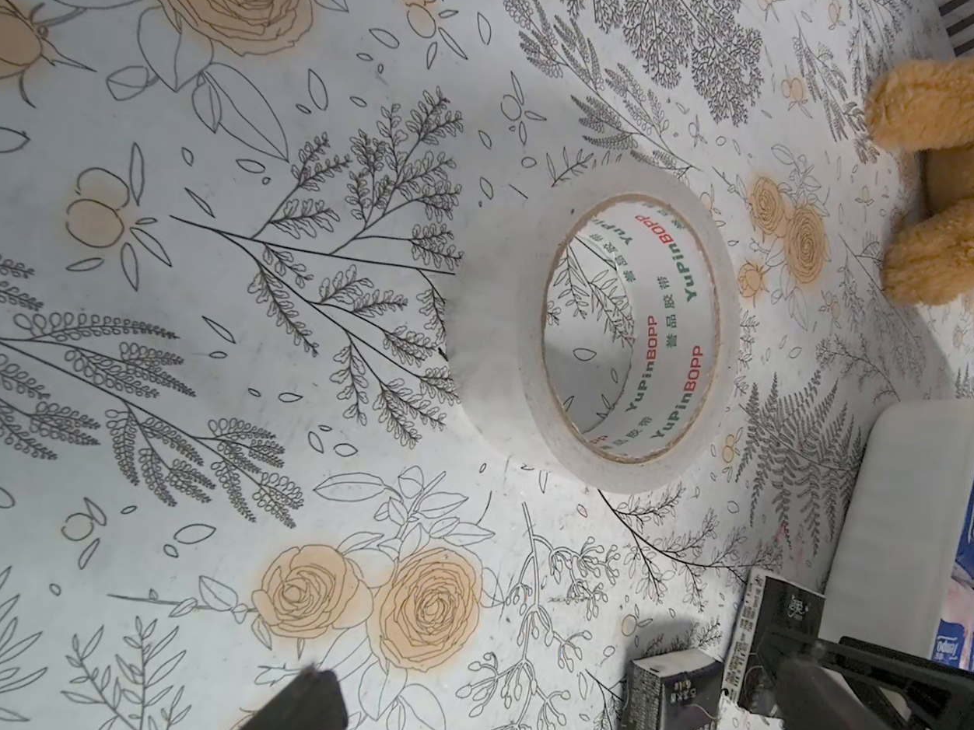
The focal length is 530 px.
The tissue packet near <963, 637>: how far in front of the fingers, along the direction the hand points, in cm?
That'd be 14.3 centimeters.
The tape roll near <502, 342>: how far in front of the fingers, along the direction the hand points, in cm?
That'd be 7.5 centimeters.
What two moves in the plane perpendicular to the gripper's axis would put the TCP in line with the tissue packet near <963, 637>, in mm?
The gripper should go 233 millimeters right and 161 millimeters down.
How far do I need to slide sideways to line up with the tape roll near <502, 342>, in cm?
From here, 1.3 centimeters left.
